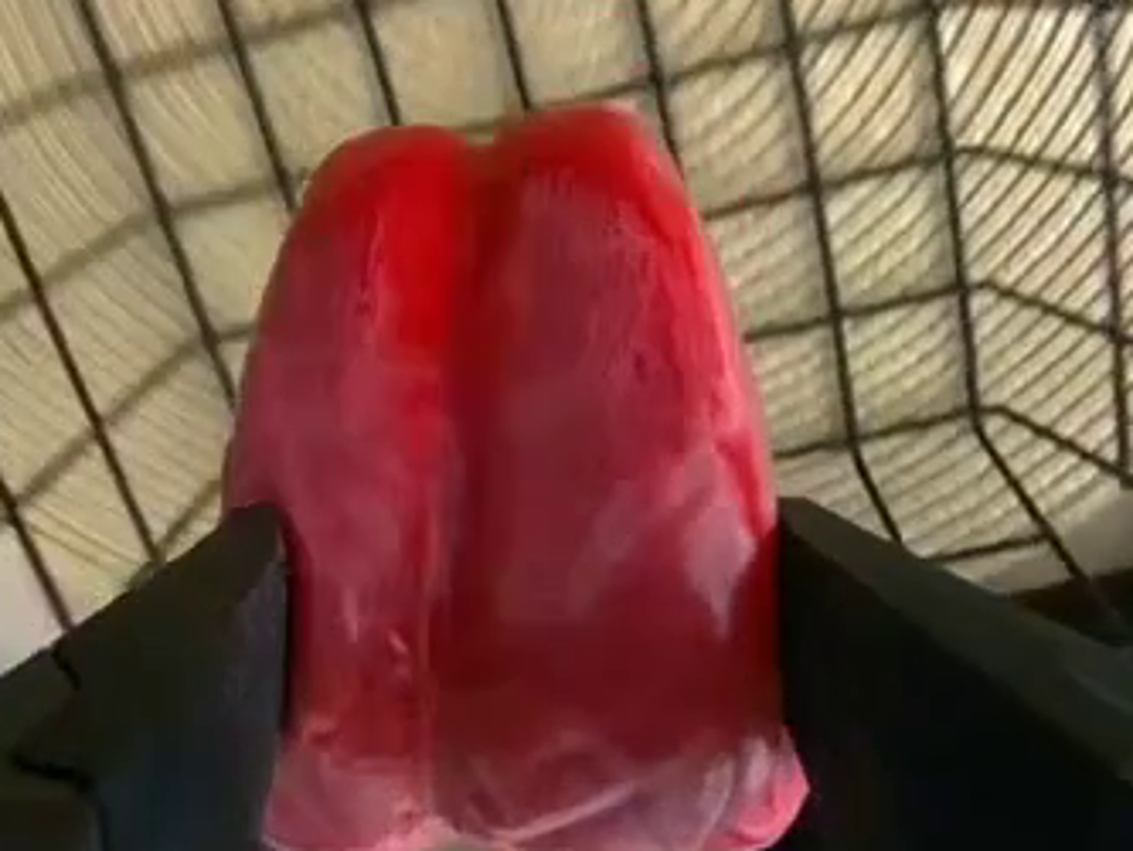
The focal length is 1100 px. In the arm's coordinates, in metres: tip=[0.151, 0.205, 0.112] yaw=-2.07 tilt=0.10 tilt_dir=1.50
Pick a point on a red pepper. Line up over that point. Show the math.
Red pepper: pixel (498, 481)
Where the gripper would land: (538, 546)
Error right in the picture ~ -0.004 m
Error up in the picture ~ 0.011 m
Picture right, in the arm's axes = (cos(yaw), sin(yaw)) = (cos(-2.07), sin(-2.07)) = (-0.479, -0.878)
Picture up, in the arm's axes = (-sin(yaw), cos(yaw)) = (0.878, -0.479)
Move = error right * picture right + error up * picture up = -0.004 * (-0.479, -0.878) + 0.011 * (0.878, -0.479) = (0.012, -0.002) m
Goal = tip + move = (0.151, 0.205) + (0.012, -0.002) = (0.163, 0.203) m
Length of the move = sqrt(0.012**2 + (-0.002)**2) = 0.012 m
Lined up to begin with (within 0.02 m)? 0.012 < 0.02, so yes
